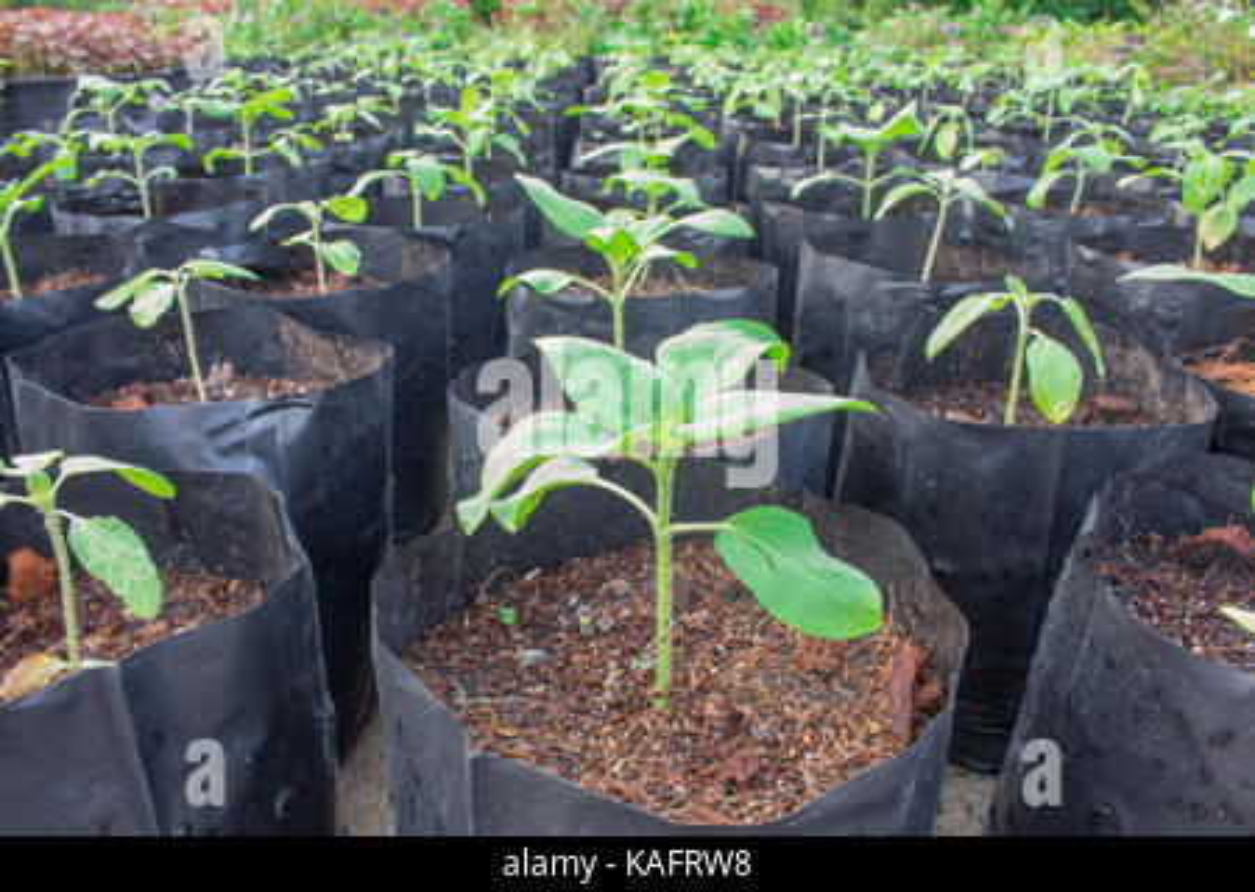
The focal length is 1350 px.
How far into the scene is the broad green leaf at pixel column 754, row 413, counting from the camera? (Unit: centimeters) approximately 41.2 centimeters
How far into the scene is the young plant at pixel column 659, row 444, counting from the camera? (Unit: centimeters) approximately 45.3 centimeters
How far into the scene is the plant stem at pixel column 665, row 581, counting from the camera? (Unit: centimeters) approximately 50.1 centimeters
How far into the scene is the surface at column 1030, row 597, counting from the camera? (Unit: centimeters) approximately 68.7 centimeters
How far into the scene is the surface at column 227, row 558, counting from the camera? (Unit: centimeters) approximately 60.2 centimeters
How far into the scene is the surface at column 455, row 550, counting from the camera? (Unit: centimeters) approximately 57.4 centimeters
